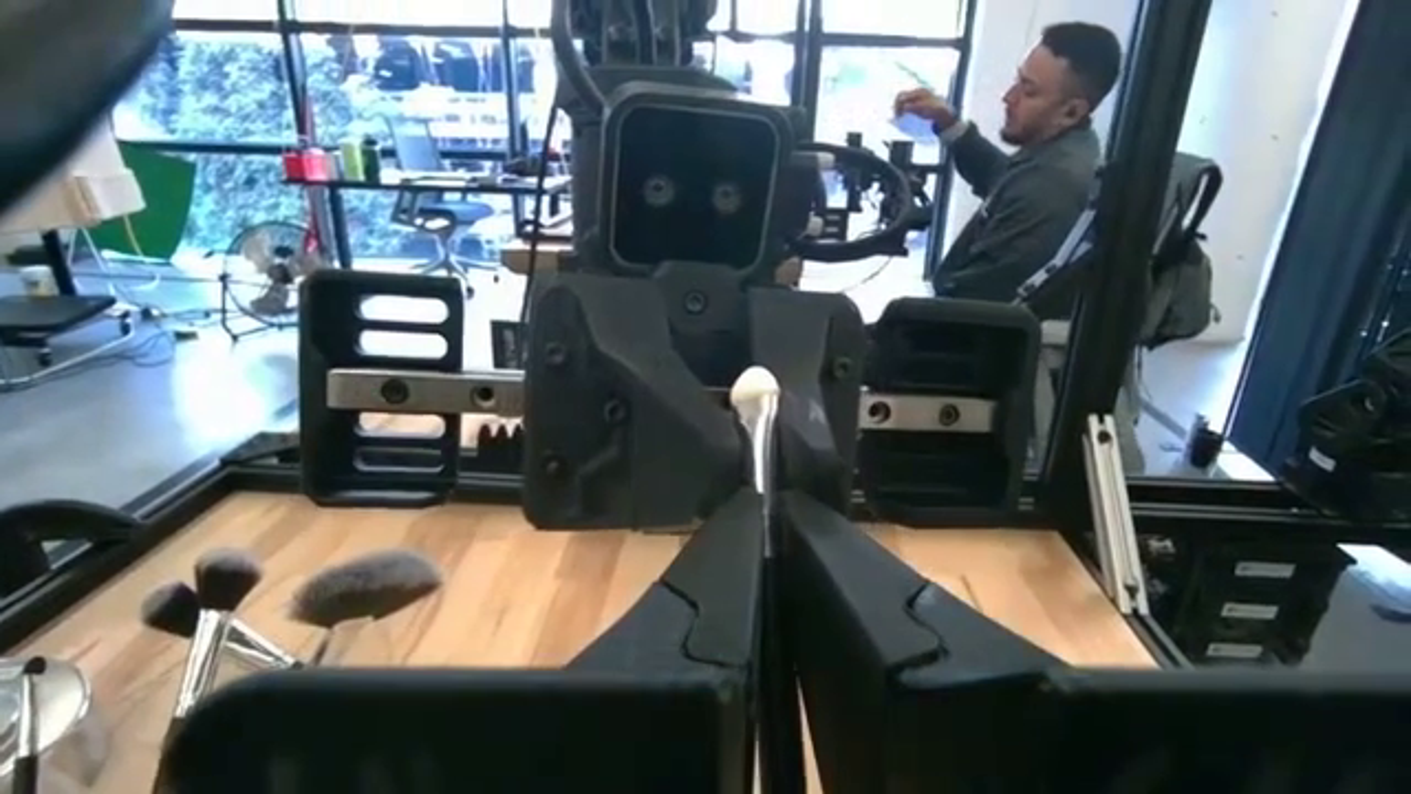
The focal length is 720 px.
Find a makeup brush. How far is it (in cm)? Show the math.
Pixel: (380, 583)
Edge pixels: (340, 566), (376, 618)
Size in the image = √((376 - 340)² + (618 - 566)²) = 63 px
True size ≈ 3.0 cm
Distance = focal length × true size / size in the image = 720 × 3.0 / 63 = 34.3 cm
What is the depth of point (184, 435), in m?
2.70
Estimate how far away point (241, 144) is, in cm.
405.4
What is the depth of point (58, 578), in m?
0.48
